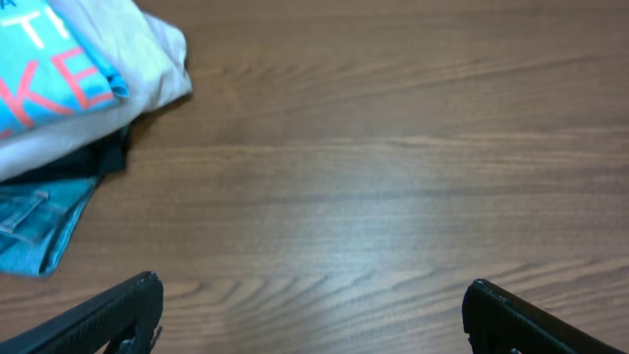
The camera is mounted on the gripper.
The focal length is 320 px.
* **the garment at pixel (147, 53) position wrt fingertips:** Left: 0.19 m, up: 0.04 m, forward: 0.32 m.
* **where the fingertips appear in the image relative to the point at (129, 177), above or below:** Below.
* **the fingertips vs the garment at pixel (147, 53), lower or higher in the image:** Lower.
